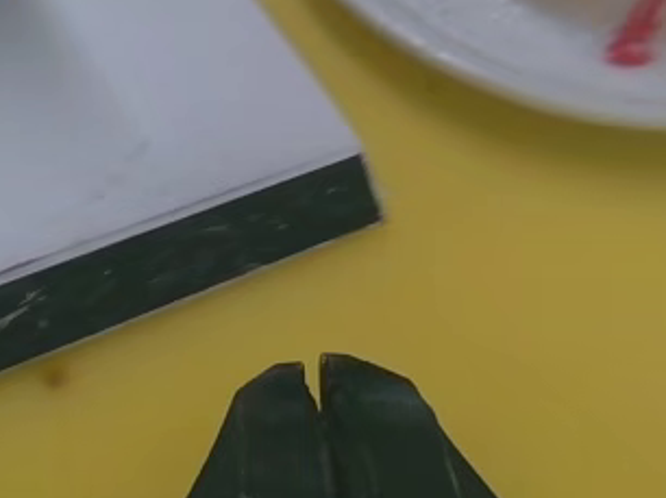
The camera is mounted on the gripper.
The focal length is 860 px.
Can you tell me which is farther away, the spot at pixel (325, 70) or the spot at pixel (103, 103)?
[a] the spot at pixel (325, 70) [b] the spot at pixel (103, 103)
a
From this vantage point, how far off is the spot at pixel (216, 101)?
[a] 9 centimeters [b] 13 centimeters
b
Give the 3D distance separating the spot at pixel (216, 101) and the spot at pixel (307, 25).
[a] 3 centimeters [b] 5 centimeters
a
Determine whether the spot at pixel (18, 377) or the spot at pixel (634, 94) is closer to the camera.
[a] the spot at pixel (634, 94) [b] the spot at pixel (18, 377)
b
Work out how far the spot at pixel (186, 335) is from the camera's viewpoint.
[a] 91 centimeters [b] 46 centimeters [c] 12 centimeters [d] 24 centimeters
c
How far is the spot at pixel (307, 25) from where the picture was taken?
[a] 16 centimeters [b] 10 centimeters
a
